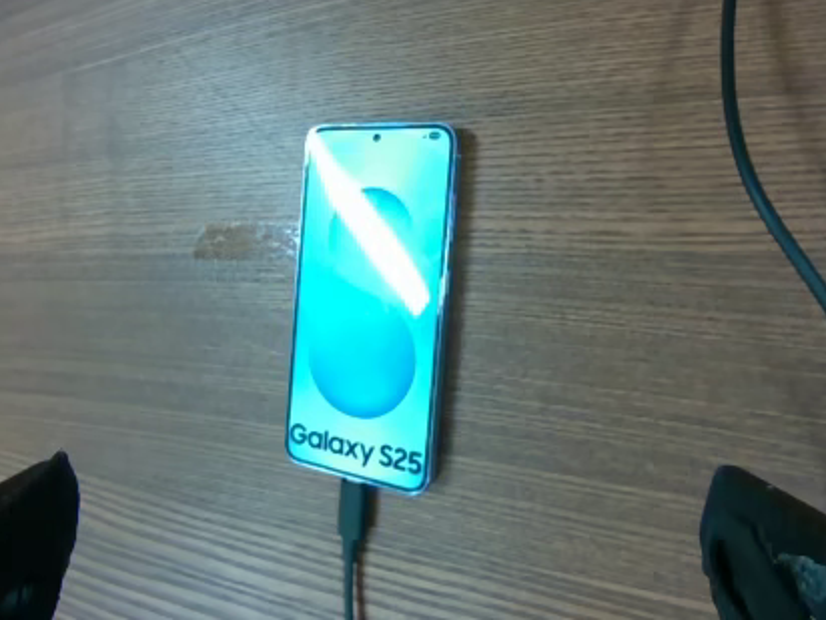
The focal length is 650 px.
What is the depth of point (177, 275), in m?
0.325
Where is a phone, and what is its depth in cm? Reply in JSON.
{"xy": [377, 215], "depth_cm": 26.9}
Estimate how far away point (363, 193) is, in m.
0.273
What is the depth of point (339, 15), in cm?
28.8
